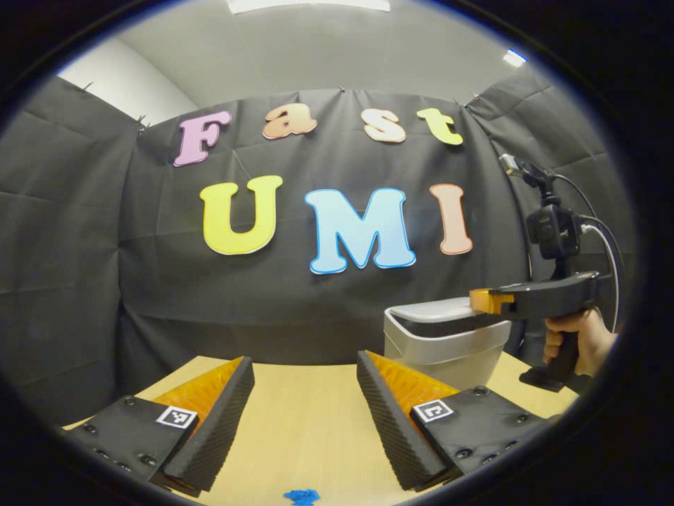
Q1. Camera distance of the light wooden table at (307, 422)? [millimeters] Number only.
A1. 417

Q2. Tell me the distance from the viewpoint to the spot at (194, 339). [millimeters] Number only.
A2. 773

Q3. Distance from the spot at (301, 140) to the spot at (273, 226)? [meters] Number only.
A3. 0.497

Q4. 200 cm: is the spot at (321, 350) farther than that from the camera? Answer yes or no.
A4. no

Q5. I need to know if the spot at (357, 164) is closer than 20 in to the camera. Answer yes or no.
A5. no

